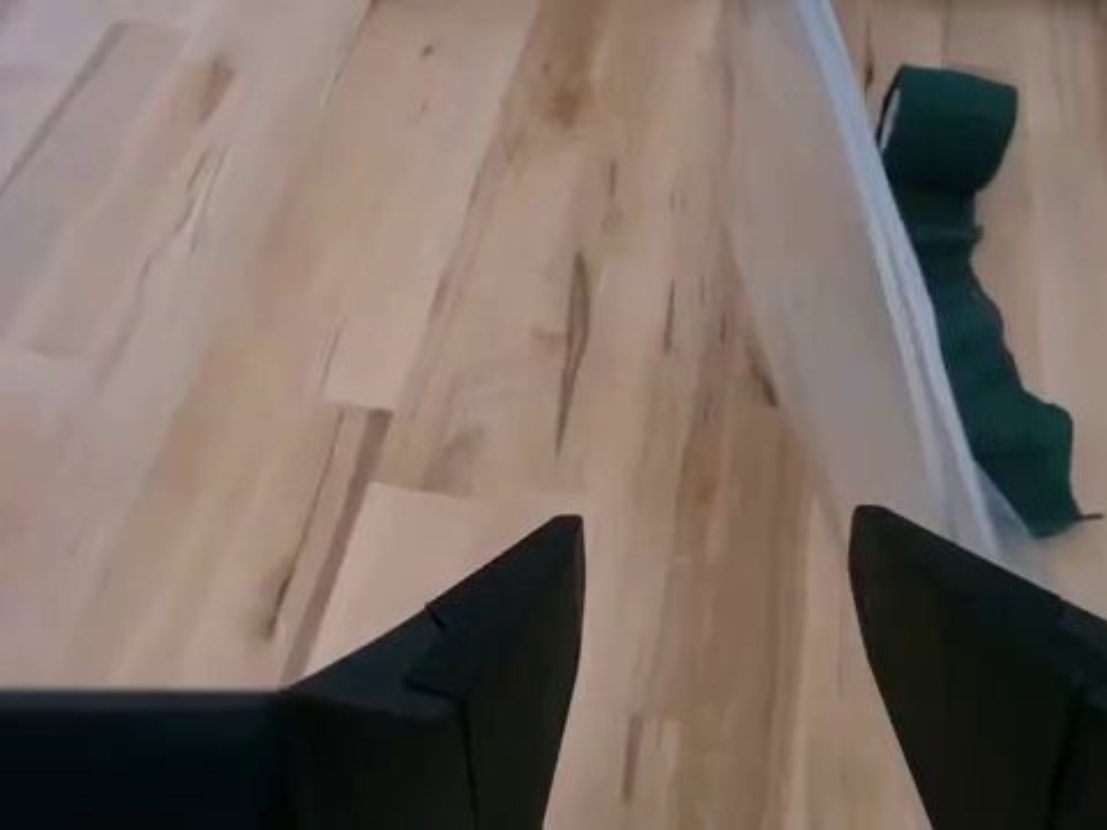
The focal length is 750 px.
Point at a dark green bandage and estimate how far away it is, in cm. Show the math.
Pixel: (969, 303)
Opposite edges: (939, 71), (1018, 518)
Size in pixels = sqrt((1018 - 939)^2 + (518 - 71)^2) = 454 px
Real size ≈ 19.6 cm
Depth = focal length * real size / size in pixels = 750 * 19.6 / 454 = 32.4 cm
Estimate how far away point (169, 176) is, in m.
0.352
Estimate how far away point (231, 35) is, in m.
0.392
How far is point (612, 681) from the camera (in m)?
0.264
